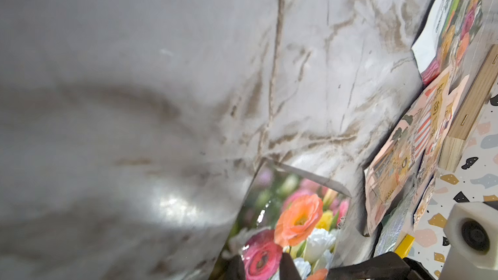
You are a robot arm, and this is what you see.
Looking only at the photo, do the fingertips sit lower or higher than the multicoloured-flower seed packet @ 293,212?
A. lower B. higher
A.
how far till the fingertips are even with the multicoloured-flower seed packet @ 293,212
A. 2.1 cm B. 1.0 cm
A.
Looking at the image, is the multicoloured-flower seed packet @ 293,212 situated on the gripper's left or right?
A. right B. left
A.
